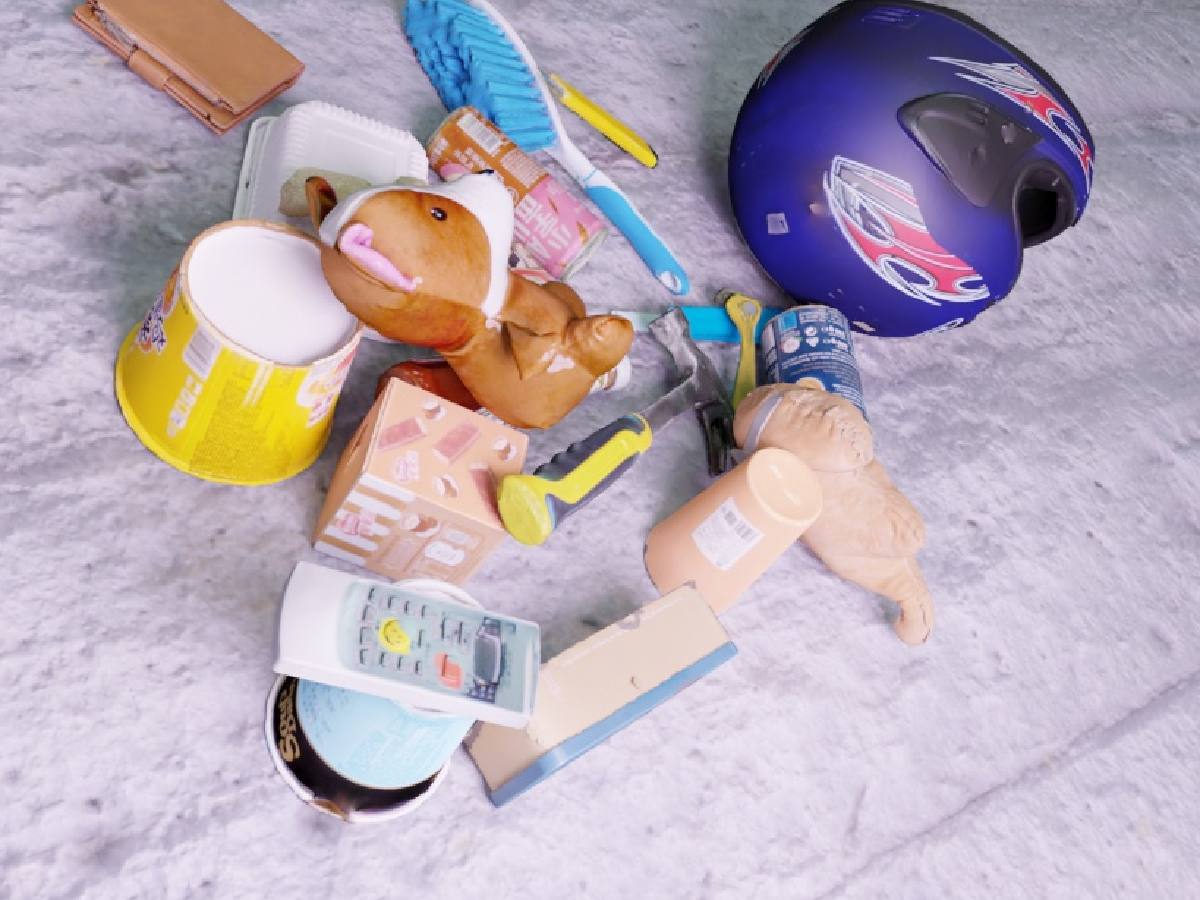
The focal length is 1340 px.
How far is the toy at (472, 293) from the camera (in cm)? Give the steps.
Edge pixels: (313, 177), (541, 430)
True size ≈ 19.8 cm
Size in the image = sqrt((541 - 313)^2 + (430 - 177)^2) = 341 px
Depth = focal length * true size / size in the image = 1340 * 19.8 / 341 = 77.8 cm
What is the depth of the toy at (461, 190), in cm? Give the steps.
Edge pixels: (282, 194), (513, 225)
True size ≈ 15.2 cm
Size in the image = sqrt((513 - 282)^2 + (225 - 194)^2) = 233 px
Depth = focal length * true size / size in the image = 1340 * 15.2 / 233 = 87.4 cm
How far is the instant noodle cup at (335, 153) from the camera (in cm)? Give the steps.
Edge pixels: (240, 170), (430, 170)
True size ≈ 13.3 cm
Size in the image = 430 - 240 = 190 px
Depth = focal length * true size / size in the image = 1340 * 13.3 / 190 = 93.8 cm
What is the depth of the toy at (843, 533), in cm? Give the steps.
Edge pixels: (759, 385), (928, 637)
True size ≈ 22.0 cm
Size in the image = sqrt((928 - 759)^2 + (637 - 385)^2) = 303 px
Depth = focal length * true size / size in the image = 1340 * 22.0 / 303 = 97.3 cm
